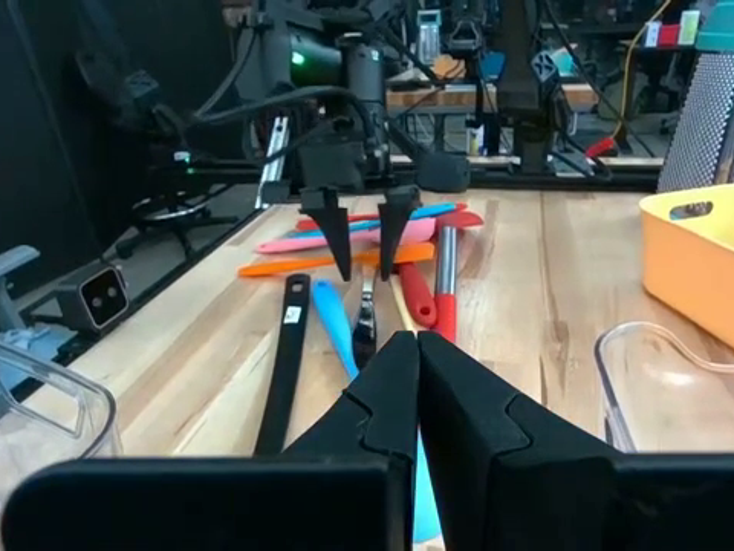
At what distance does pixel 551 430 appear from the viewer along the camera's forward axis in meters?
0.063

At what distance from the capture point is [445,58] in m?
1.994

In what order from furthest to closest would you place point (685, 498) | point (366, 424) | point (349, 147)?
point (349, 147)
point (366, 424)
point (685, 498)

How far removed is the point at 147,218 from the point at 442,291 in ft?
9.231

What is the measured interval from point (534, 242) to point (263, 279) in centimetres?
29.6

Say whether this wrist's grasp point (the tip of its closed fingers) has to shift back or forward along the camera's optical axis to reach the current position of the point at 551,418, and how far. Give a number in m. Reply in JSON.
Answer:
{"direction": "back", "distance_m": 0.043}

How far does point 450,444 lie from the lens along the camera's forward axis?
7.5 cm

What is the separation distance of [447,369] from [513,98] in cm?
65.5

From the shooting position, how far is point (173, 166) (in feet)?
2.864

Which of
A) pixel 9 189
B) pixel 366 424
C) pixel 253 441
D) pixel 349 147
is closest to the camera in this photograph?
pixel 366 424

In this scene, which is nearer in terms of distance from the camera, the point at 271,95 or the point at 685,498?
the point at 685,498

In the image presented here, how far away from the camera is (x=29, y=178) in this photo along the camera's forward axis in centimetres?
226.1

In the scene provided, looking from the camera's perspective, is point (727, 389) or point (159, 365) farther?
point (159, 365)

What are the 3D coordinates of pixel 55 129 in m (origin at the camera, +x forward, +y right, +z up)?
(2.354, -1.462, 0.687)

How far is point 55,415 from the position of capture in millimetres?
348

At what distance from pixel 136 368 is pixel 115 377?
0.016 meters

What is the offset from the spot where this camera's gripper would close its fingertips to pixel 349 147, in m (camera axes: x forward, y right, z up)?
(0.271, -0.026, 0.115)

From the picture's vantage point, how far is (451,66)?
6.234 ft

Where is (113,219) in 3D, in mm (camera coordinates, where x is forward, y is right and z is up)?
(2748, -1383, 306)

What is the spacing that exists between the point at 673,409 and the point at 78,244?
9.133ft

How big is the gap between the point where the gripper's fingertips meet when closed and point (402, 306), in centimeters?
32.9

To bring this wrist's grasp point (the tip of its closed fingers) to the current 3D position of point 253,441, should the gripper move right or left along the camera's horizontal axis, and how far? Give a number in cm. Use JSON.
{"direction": "left", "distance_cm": 8.4}

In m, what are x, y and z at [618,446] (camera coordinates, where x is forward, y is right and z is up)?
(0.289, 0.148, -0.100)

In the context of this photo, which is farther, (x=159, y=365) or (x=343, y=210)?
(x=343, y=210)

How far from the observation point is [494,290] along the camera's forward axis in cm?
46.6

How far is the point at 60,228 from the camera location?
243.8 centimetres

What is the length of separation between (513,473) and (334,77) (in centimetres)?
40.0
